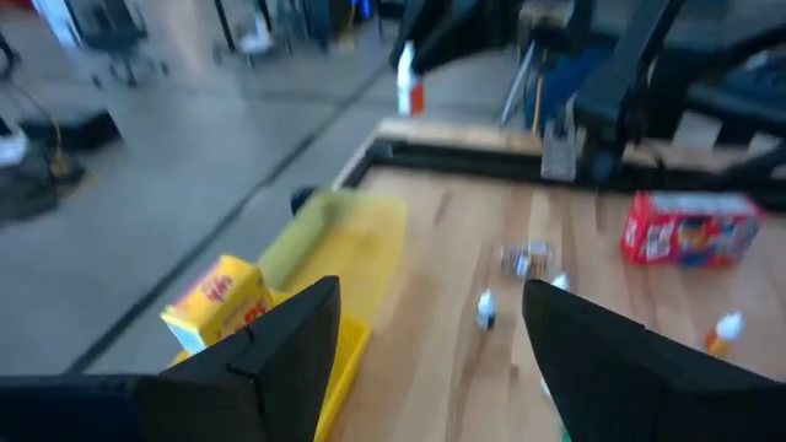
(1) How big is the gap between the gripper tips and the small bottle at (486, 306) in centimetres?
Solution: 31.4
(2) Along the gripper's pointing direction, how far is the fingertip plane from the white cap at (730, 325) in centimetres?
Solution: 21.3
(3) If you want to line up with the white cap at (730, 325), is it a left or a right move?
Solution: right
